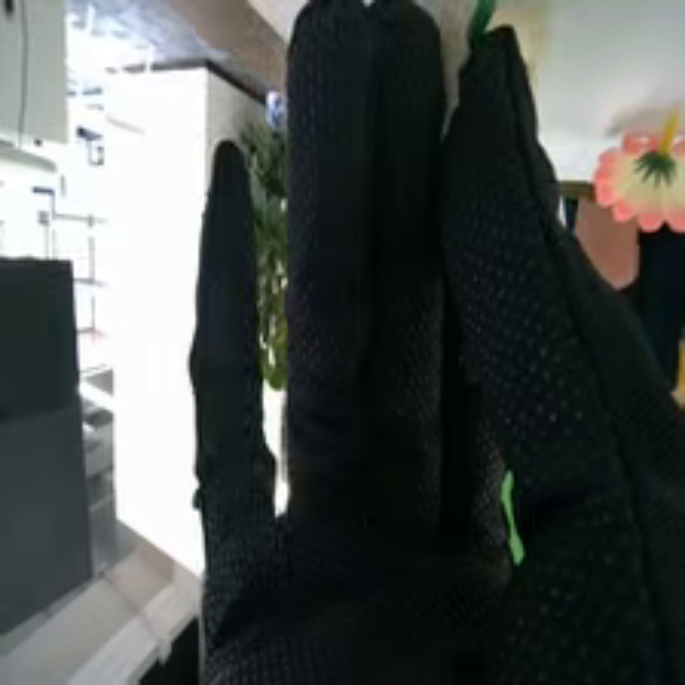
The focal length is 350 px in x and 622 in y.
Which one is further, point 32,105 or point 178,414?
point 178,414

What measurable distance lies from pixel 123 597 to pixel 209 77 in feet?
8.185

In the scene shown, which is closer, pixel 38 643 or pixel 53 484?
pixel 53 484

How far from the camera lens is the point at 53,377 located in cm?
59.9

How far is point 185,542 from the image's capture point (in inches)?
110.65

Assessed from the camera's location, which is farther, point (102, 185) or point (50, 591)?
point (102, 185)

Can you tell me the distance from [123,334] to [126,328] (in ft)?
0.155

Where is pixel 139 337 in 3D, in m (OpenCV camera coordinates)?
(-1.671, -0.010, 2.776)

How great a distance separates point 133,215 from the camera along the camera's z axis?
2.698 meters

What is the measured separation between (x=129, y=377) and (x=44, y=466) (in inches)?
101.85

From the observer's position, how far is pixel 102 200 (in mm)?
2789

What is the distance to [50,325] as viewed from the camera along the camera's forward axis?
59.6 centimetres

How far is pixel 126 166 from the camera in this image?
105.75 inches

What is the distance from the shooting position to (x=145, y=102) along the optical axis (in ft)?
8.529

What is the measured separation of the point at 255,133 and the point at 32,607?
2.502 metres

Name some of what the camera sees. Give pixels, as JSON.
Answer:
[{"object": "green stem", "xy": [512, 518]}, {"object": "pale pink flower", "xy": [643, 181]}]

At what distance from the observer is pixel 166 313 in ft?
8.719

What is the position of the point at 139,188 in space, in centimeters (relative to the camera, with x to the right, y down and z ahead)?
(-160.4, -66.4, 266.2)
